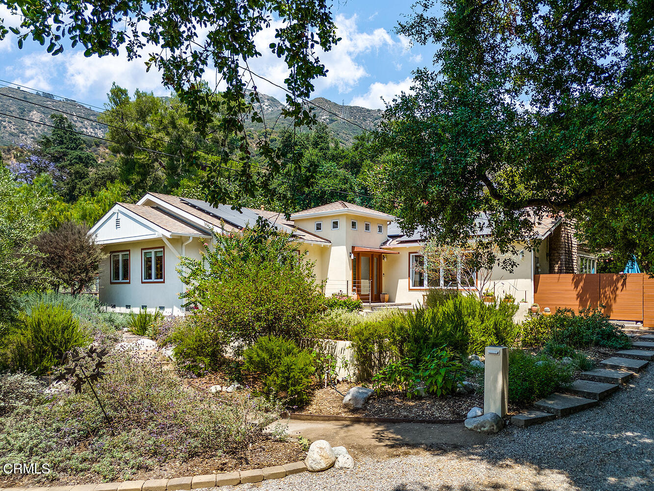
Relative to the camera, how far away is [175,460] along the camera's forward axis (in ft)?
14.1

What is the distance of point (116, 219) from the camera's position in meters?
16.1

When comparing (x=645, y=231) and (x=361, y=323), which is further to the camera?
(x=361, y=323)

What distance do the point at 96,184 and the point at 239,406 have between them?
120 feet

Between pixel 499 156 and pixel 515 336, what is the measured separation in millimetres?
5450

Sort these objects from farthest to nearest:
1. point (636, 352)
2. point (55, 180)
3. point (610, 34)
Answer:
point (55, 180) → point (636, 352) → point (610, 34)

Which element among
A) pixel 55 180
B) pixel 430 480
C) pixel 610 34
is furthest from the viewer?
pixel 55 180

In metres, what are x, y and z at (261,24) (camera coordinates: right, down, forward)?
(-0.71, -2.39, 4.46)

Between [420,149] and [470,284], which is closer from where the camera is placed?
[420,149]

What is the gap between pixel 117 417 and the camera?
4871mm

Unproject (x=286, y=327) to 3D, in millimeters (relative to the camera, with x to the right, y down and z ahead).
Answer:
(-738, 1508, 7562)

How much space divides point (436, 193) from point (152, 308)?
13.0 meters

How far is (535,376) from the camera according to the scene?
581 cm

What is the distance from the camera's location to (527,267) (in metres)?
15.3

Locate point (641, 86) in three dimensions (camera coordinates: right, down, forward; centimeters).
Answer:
(332, -168, 434)

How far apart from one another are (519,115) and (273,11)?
12.2 feet

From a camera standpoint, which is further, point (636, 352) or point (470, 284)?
point (470, 284)

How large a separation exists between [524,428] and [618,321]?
34.3ft

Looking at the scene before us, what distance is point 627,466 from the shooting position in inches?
152

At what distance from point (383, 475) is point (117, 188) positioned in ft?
95.5

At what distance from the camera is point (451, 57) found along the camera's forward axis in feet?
23.3

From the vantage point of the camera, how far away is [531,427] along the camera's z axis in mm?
4961

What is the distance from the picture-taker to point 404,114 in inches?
242
